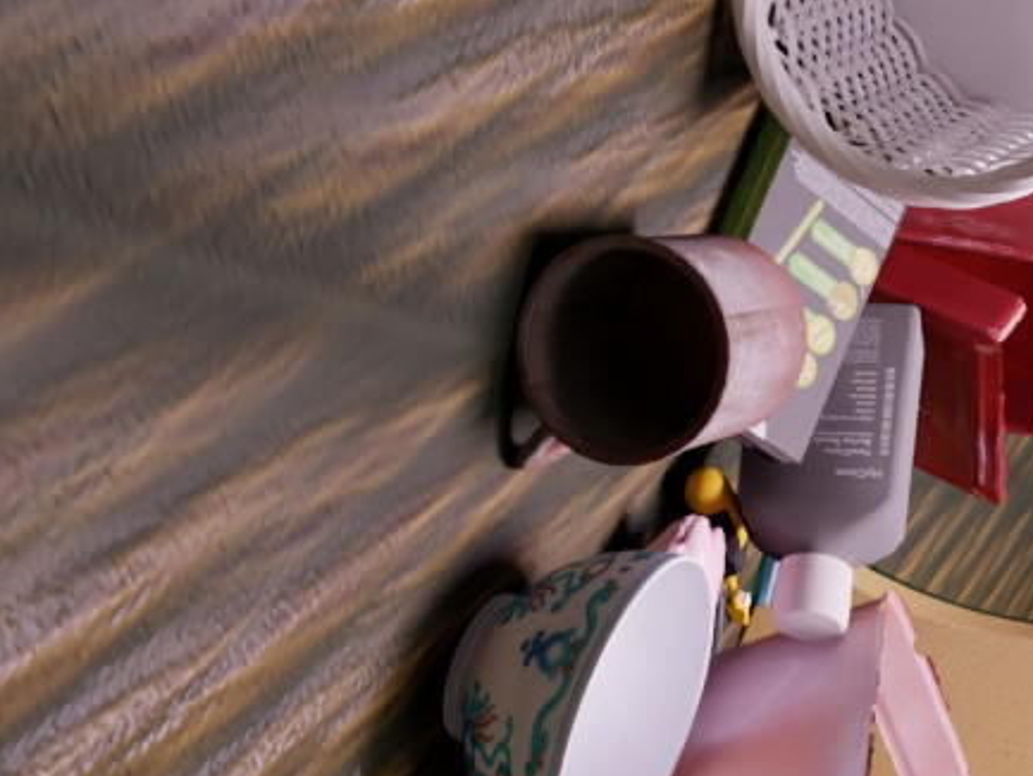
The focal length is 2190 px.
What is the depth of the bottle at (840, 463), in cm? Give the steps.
Edge pixels: (870, 304), (840, 635)
Actual span ~ 16.4 cm
Span in the image = sqrt((870 - 840)**2 + (635 - 304)**2) = 332 px
Depth = focal length * actual span / span in the image = 2190 * 16.4 / 332 = 108.2 cm
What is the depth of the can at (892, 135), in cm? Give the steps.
Edge pixels: (892, 17), (876, 250)
Actual span ~ 12.1 cm
Span in the image = sqrt((892 - 876)**2 + (250 - 17)**2) = 234 px
Depth = focal length * actual span / span in the image = 2190 * 12.1 / 234 = 113.2 cm
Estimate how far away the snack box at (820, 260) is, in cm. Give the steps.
Edge pixels: (855, 186), (751, 445)
Actual span ~ 13.3 cm
Span in the image = sqrt((855 - 751)**2 + (445 - 186)**2) = 279 px
Depth = focal length * actual span / span in the image = 2190 * 13.3 / 279 = 104.4 cm
